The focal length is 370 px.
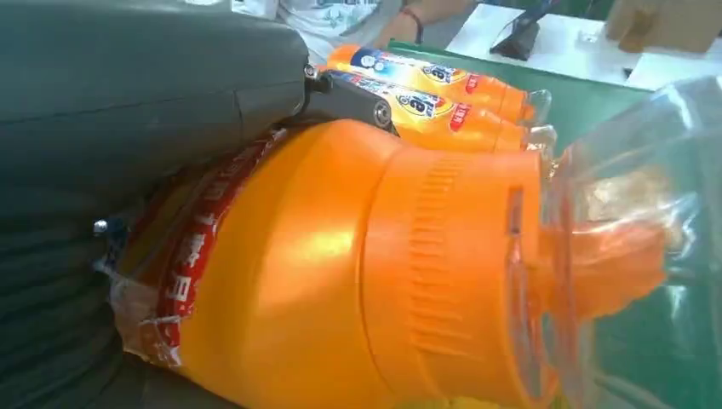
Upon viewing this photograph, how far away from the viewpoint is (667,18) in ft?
2.65

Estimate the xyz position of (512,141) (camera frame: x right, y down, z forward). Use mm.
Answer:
(144, -64, 357)

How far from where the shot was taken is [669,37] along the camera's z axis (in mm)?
818

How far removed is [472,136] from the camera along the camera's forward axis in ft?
1.16

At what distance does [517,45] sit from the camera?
780mm

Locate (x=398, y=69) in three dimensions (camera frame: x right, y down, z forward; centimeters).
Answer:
(4.2, -17.5, 46.4)

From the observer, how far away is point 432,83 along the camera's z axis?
44.7cm

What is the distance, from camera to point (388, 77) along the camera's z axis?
0.45 metres

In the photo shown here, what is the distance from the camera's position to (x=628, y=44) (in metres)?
0.85

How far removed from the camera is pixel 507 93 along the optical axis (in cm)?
43.9

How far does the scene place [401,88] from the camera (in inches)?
16.34
